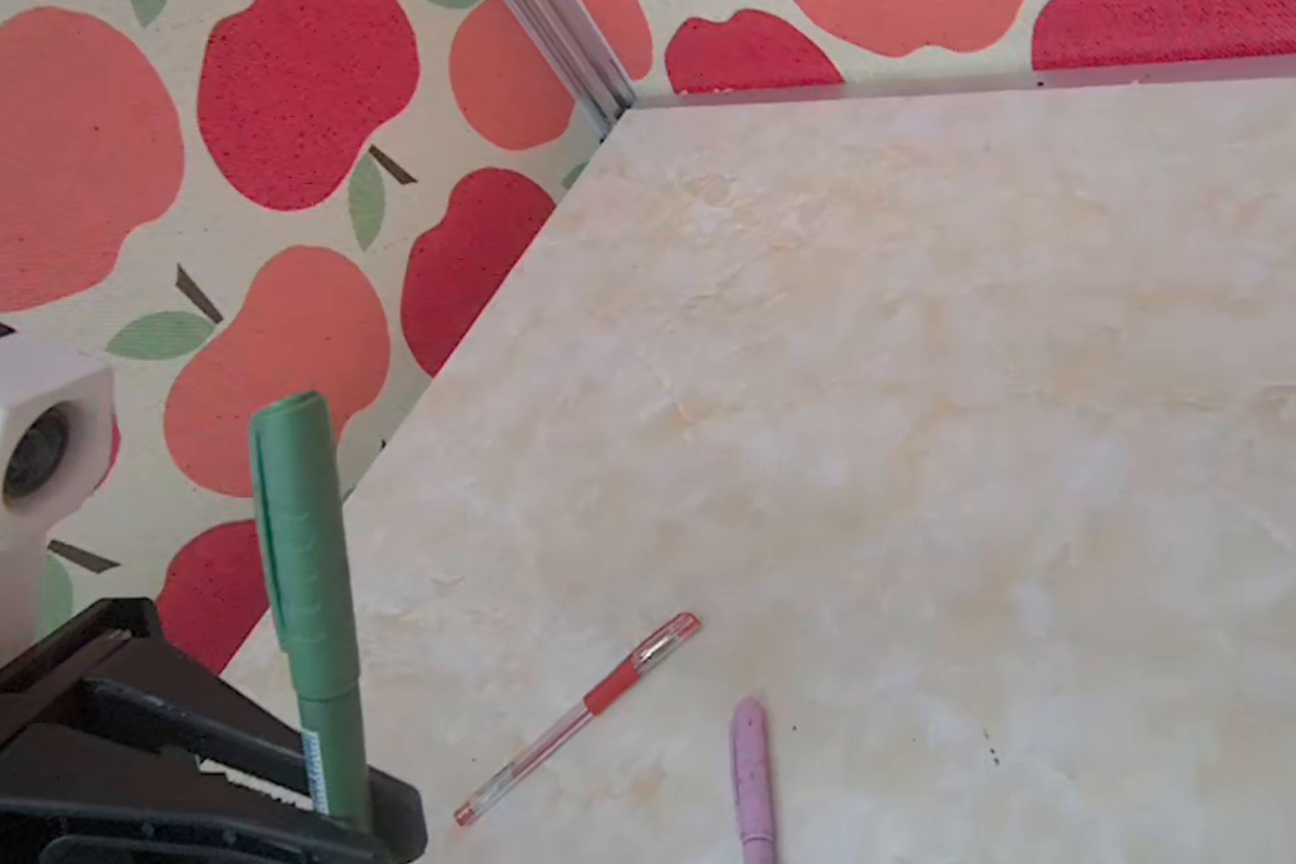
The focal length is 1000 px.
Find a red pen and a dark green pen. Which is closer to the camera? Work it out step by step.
Red pen: at (674, 633), depth ≈ 49.5 cm
Dark green pen: at (299, 484), depth ≈ 18.3 cm
Comparison: 18.3 < 49.5
Closer: dark green pen
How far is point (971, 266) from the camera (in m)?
0.545
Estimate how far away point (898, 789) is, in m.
0.397
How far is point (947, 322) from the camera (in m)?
0.528
